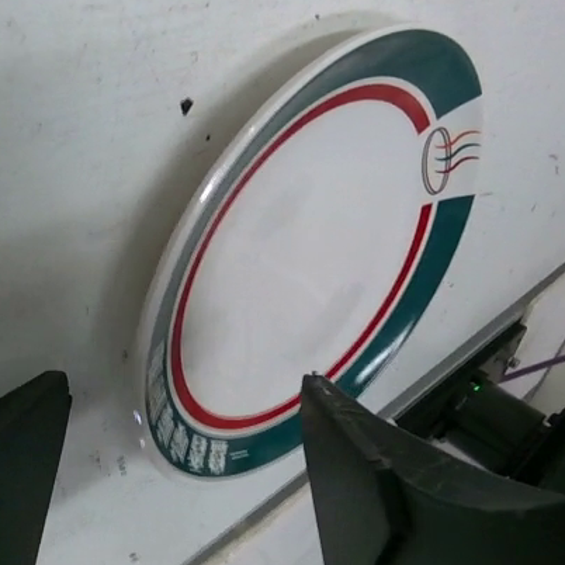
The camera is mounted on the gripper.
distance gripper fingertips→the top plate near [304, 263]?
~85 mm

